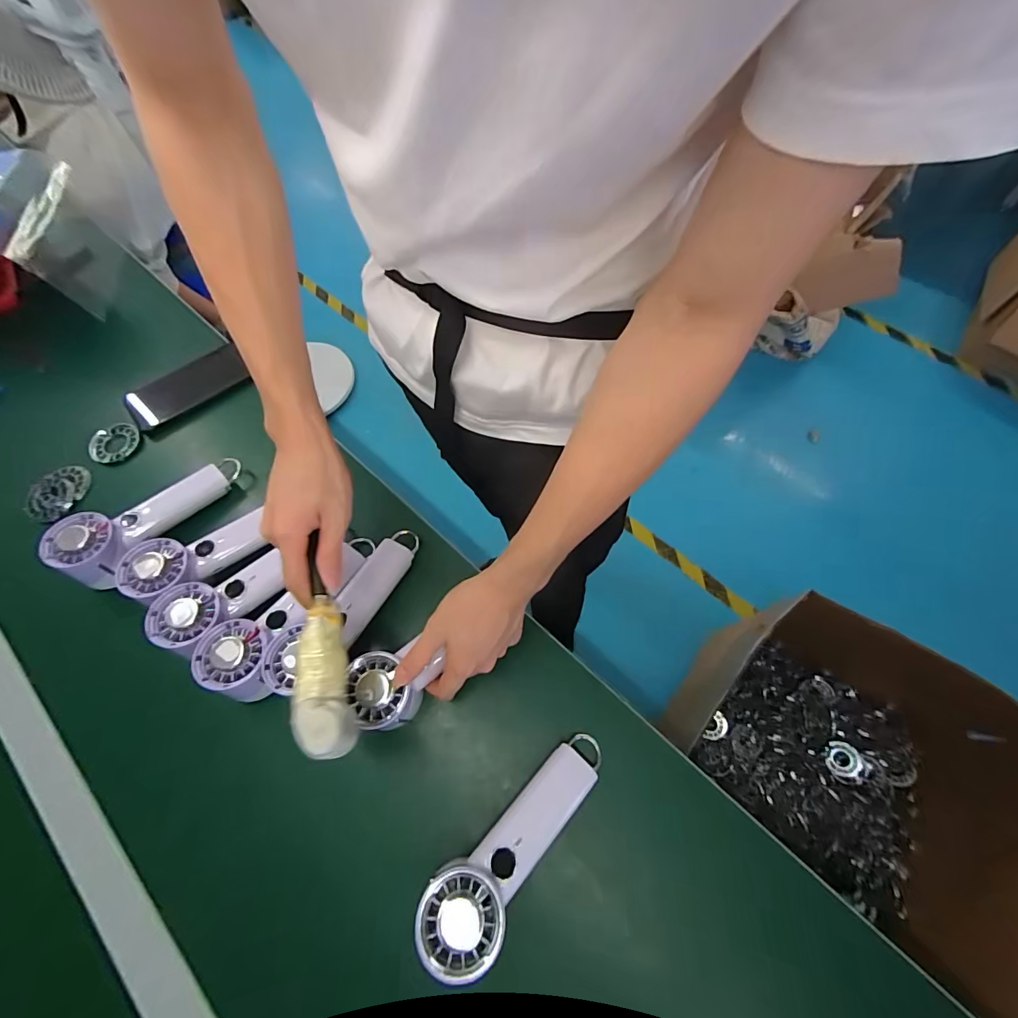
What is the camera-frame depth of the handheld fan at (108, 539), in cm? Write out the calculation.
Edges: (37, 552), (237, 477)
Actual size across the line of sight ≈ 24.2 cm
Size in the image = √((237 − 37)² + (552 − 477)²) = 214 px
Focal length ≈ 460 px
Distance = focal length × actual size ÷ size in the image = 460 × 24.2 ÷ 214 = 52.0 cm
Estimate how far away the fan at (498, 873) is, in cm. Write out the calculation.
Edges: (578, 734), (439, 983)
Actual size across the line of sight ≈ 23.1 cm
Size in the image = √((578 − 439)² + (983 − 734)²) = 285 px
Distance = focal length × actual size ÷ size in the image = 460 × 23.1 ÷ 285 = 37.3 cm
